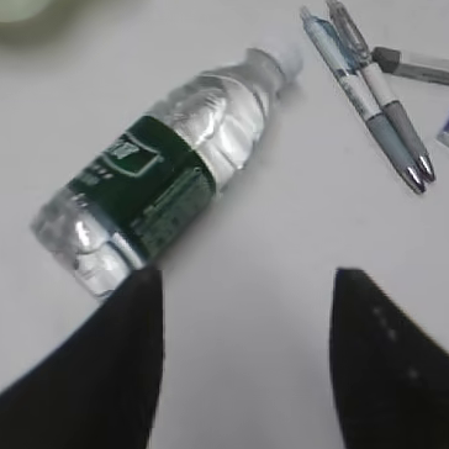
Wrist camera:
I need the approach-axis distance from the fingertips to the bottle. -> 15.8 centimeters more.
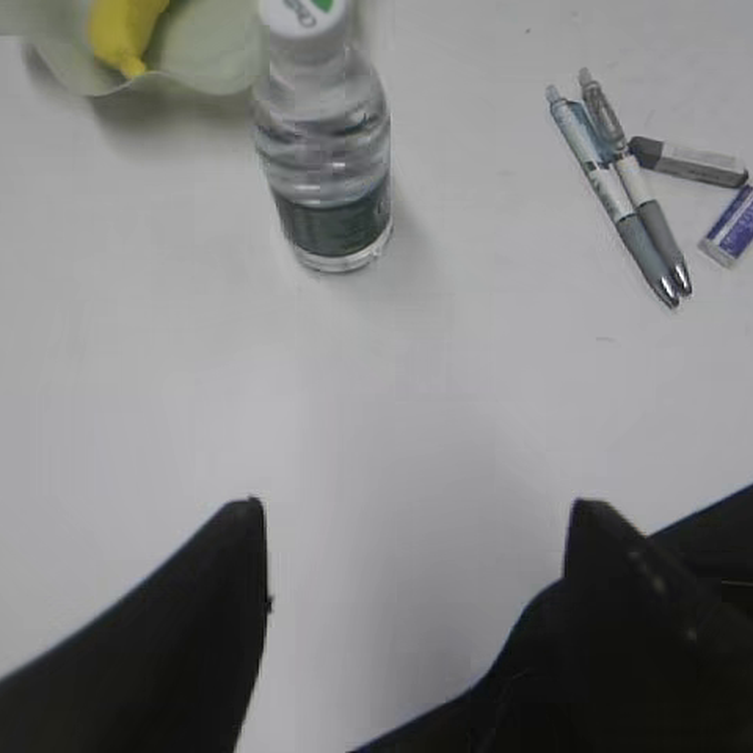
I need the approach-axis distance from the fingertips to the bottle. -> 19.7 centimeters more.
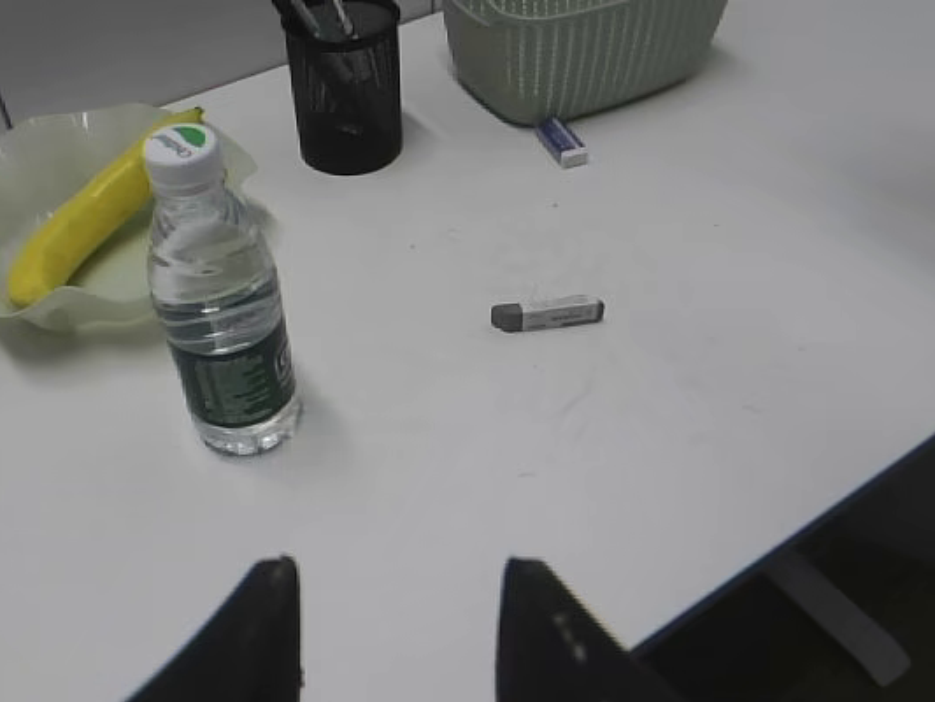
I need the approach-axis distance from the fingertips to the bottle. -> 26.2 centimeters more.
